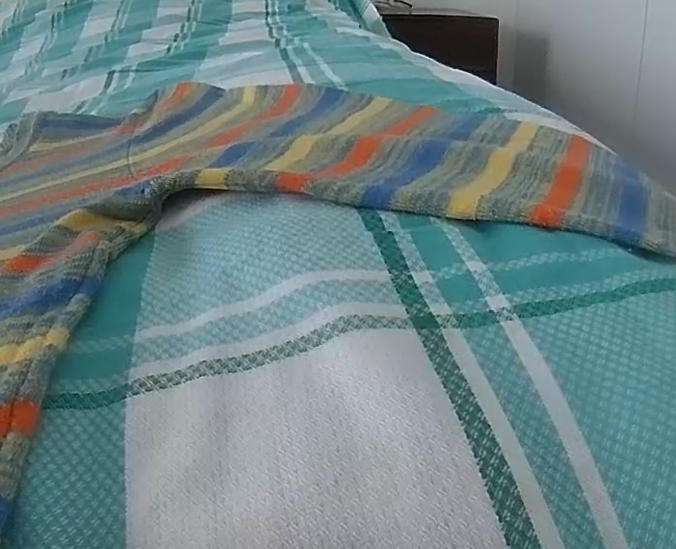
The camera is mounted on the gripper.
### Can you tell how far the spot at <524, 153> is from the camera? Roughly is fine.
~244 mm

### Need depth of the spot at <637, 397> from the camera. Roughly is fine.
~123 mm

### What's the range from the camera to the spot at <457, 370>? Roughly is fine.
~133 mm

### Next, the distance between the spot at <475, 8> and the spot at <637, 397>. Roughly is fine.
~1972 mm

### At what distance from the camera does the spot at <475, 8> appear? Roughly is fine.
~1817 mm

### Please estimate how far the spot at <220, 291> lies from the spot at <524, 153>. Roughly is fine.
~147 mm

